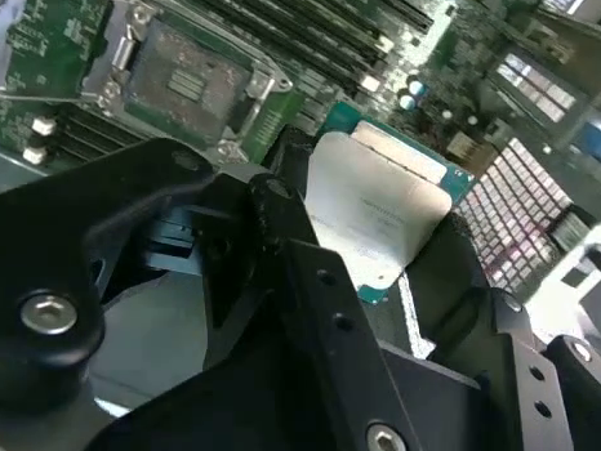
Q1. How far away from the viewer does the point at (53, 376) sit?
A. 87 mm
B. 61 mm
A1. B

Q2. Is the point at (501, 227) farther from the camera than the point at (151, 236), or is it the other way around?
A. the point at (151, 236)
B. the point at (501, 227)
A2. B

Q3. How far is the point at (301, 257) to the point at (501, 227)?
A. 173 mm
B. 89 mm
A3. A

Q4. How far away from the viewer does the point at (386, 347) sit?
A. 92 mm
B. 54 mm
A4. A

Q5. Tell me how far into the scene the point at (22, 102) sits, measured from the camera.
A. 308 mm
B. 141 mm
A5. A

